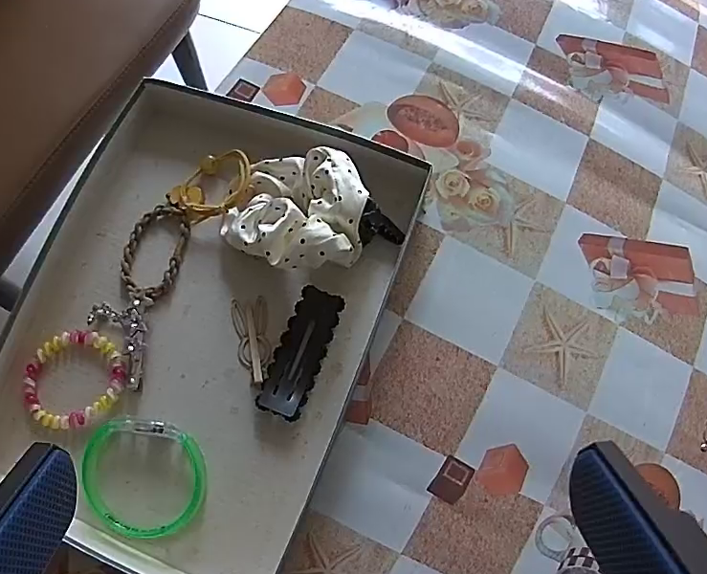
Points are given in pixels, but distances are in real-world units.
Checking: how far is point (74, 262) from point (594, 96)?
Estimated: 0.407 meters.
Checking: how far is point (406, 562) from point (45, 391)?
Estimated: 0.249 meters.
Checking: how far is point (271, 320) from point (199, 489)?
Estimated: 0.111 meters.
